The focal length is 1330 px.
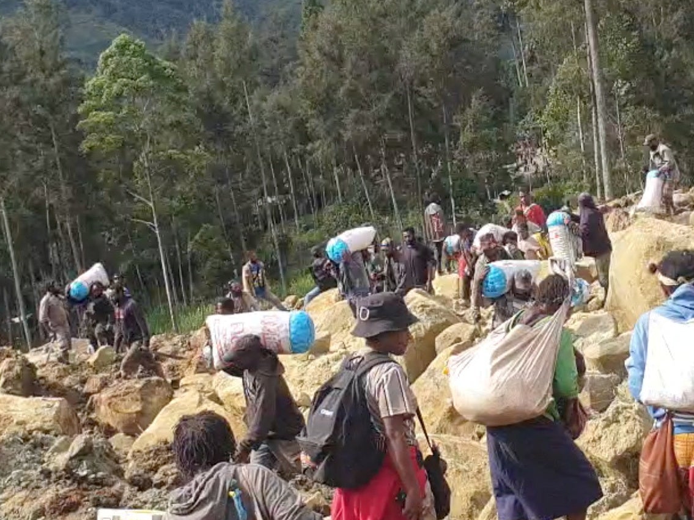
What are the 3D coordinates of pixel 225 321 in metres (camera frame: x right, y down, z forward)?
(-0.55, 0.28, 6.41)

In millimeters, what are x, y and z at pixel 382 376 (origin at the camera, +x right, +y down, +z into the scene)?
(129, 398, 4605)

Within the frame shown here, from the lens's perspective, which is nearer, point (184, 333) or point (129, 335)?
point (129, 335)

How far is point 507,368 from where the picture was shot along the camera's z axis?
4760mm

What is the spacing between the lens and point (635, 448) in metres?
6.05

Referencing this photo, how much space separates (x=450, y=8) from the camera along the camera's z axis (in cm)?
3976

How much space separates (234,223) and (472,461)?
37.1 metres

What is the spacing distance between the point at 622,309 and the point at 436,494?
653 cm

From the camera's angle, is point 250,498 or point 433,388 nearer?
point 250,498

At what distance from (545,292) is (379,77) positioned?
3427 centimetres

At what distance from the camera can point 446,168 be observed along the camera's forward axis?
3974 cm

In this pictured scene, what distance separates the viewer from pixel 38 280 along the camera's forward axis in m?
44.9

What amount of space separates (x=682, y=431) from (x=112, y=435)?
22.9 feet

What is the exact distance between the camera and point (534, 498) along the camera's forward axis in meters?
4.92

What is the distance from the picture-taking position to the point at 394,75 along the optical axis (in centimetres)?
3894

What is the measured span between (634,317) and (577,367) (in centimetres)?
592

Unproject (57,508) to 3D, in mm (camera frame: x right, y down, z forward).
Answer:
(-1642, 1434, 8121)

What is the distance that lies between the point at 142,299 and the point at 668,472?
131ft

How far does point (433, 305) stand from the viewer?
1095 cm

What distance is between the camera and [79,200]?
1556 inches

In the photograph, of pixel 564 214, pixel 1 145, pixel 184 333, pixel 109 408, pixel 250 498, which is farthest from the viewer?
pixel 1 145

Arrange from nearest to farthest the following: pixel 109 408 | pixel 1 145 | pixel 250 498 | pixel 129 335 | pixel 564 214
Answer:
pixel 250 498
pixel 109 408
pixel 564 214
pixel 129 335
pixel 1 145

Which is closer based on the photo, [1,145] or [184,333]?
[184,333]
